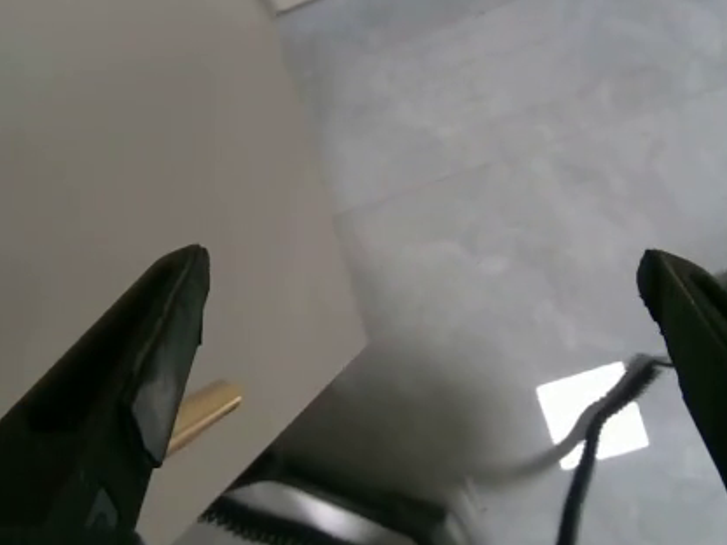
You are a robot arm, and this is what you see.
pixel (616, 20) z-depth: 28.3 inches.
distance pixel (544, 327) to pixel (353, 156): 13.3 inches.
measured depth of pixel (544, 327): 28.8 inches.
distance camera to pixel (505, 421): 29.3 inches.
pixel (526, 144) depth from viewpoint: 28.9 inches.
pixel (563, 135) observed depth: 28.6 inches.
